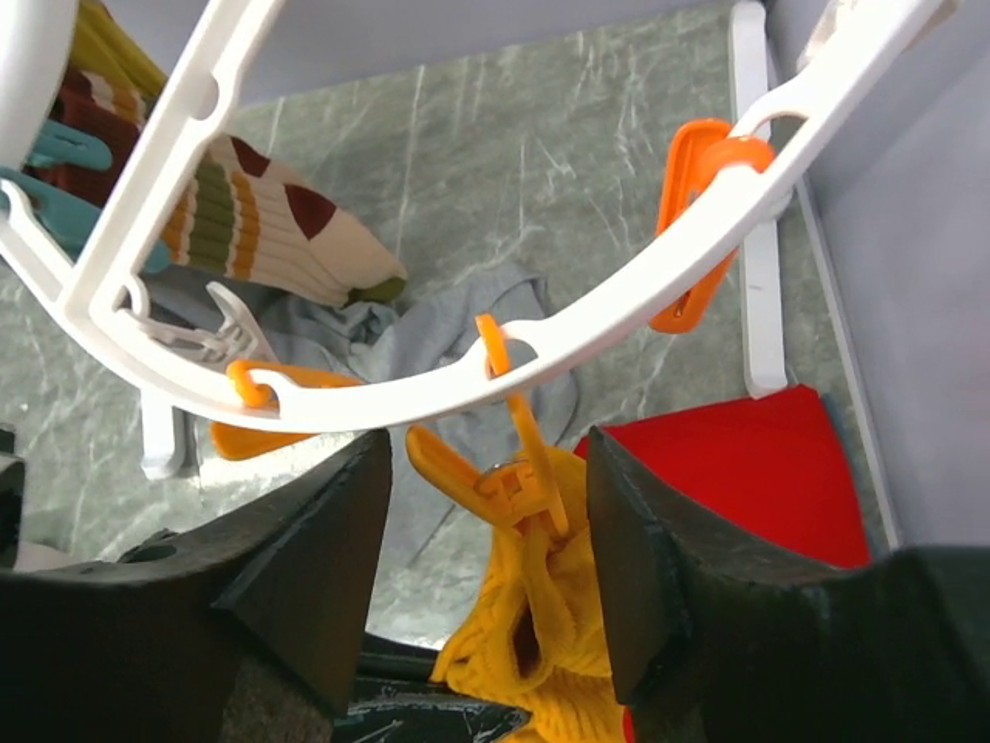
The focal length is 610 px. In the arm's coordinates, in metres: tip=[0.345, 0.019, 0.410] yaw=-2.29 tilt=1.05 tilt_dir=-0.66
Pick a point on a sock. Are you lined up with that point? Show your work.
Sock: pixel (528, 650)
Where the gripper would land if lowered vertically: (554, 464)
Gap right in the picture ≈ 0.007 m (measured parallel to the ground, though from here the point appears left of the landing spot)
Gap up in the picture ≈ -0.059 m
Picture right, in the arm's axes = (cos(yaw), sin(yaw)) = (cos(-2.29), sin(-2.29)) = (-0.659, -0.752)
Picture up, in the arm's axes = (-sin(yaw), cos(yaw)) = (0.752, -0.659)
Move = gap right * picture right + gap up * picture up = 0.007 * (-0.659, -0.752) + (-0.059) * (0.752, -0.659) = (-0.049, 0.034) m
Goal = tip + move = (0.345, 0.019) + (-0.049, 0.034) = (0.296, 0.053) m
Length of the move = sqrt((-0.049)^2 + 0.034^2) = 0.060 m
Lined up (within 0.02 m)? 0.060 >= 0.02, so no
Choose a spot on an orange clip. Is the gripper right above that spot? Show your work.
Orange clip: pixel (235, 441)
Where the gripper would land if lowered vertically: (554, 464)
Gap right in the picture ≈ -0.064 m
Gap up in the picture ≈ 0.001 m
Picture right, in the arm's axes = (cos(yaw), sin(yaw)) = (cos(-2.29), sin(-2.29)) = (-0.659, -0.752)
Picture up, in the arm's axes = (-sin(yaw), cos(yaw)) = (0.752, -0.659)
Move = gap right * picture right + gap up * picture up = -0.064 * (-0.659, -0.752) + 0.001 * (0.752, -0.659) = (0.043, 0.047) m
Goal = tip + move = (0.345, 0.019) + (0.043, 0.047) = (0.388, 0.066) m
Length of the move = sqrt(0.043^2 + 0.047^2) = 0.064 m
Lined up (within 0.02 m)? 0.064 >= 0.02, so no
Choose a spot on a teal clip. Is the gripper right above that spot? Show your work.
Teal clip: pixel (59, 146)
Where the gripper would land if lowered vertically: (554, 464)
Gap right in the picture ≈ -0.185 m
Gap up in the picture ≈ 0.124 m
Picture right, in the arm's axes = (cos(yaw), sin(yaw)) = (cos(-2.29), sin(-2.29)) = (-0.659, -0.752)
Picture up, in the arm's axes = (-sin(yaw), cos(yaw)) = (0.752, -0.659)
Move = gap right * picture right + gap up * picture up = -0.185 * (-0.659, -0.752) + 0.124 * (0.752, -0.659) = (0.215, 0.057) m
Goal = tip + move = (0.345, 0.019) + (0.215, 0.057) = (0.560, 0.076) m
Length of the move = sqrt(0.215^2 + 0.057^2) = 0.222 m
Lined up (within 0.02 m)? 0.222 >= 0.02, so no
